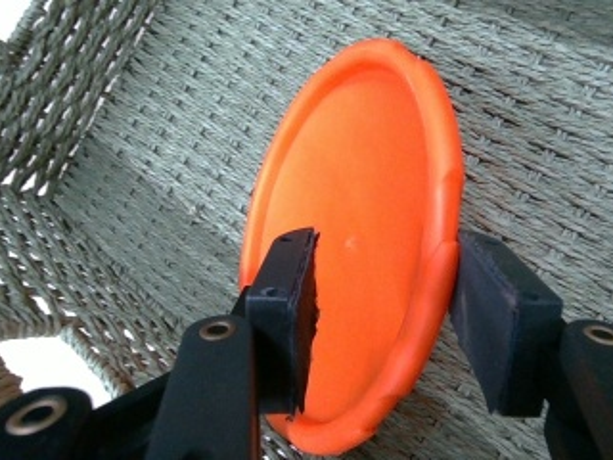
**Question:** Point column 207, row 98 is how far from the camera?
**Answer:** around 0.260 metres

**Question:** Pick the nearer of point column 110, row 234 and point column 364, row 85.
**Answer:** point column 364, row 85

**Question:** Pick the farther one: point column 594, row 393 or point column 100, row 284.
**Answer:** point column 100, row 284

